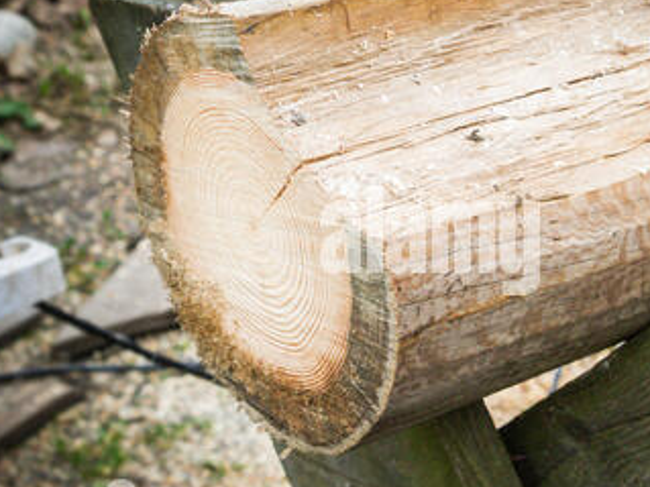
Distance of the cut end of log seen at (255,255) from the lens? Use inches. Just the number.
26.4

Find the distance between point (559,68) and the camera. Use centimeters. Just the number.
66.6

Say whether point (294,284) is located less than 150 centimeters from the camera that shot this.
Yes.

